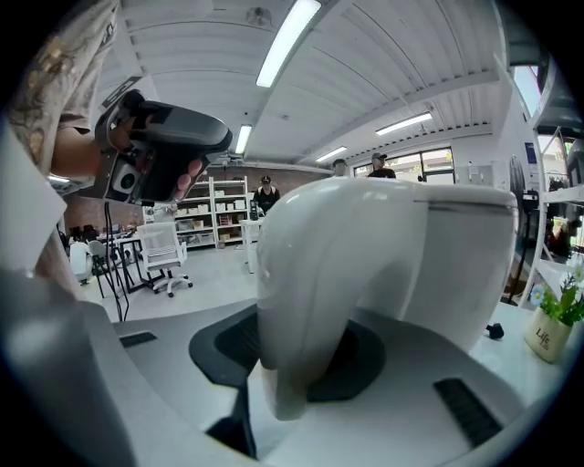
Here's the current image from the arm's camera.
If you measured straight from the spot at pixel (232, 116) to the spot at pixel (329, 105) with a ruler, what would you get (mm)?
around 1880 mm
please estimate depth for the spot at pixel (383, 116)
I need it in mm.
around 1865 mm
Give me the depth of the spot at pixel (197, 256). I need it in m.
around 2.802 m
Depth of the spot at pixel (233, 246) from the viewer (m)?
around 3.672 m
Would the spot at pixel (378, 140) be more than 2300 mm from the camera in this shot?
yes
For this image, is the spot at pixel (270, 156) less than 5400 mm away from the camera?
yes
